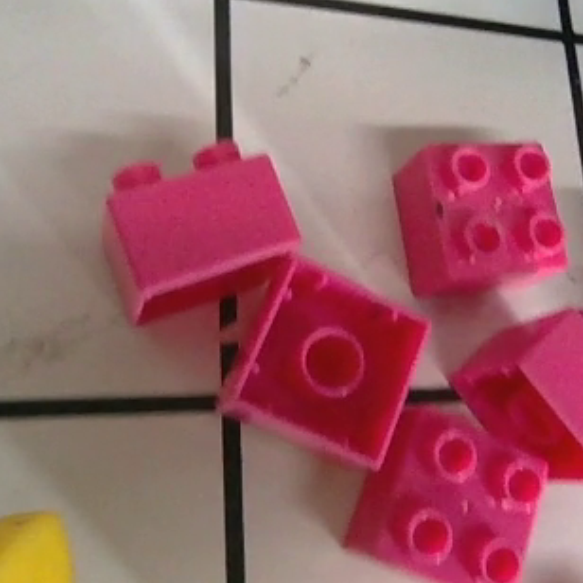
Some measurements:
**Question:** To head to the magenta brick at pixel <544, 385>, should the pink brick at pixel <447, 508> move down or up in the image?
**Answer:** up

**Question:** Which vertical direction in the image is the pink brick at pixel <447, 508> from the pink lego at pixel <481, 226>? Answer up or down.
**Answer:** down

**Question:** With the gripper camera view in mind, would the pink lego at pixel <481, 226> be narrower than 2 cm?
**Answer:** no

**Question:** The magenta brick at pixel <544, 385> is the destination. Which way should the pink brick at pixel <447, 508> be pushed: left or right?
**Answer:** right

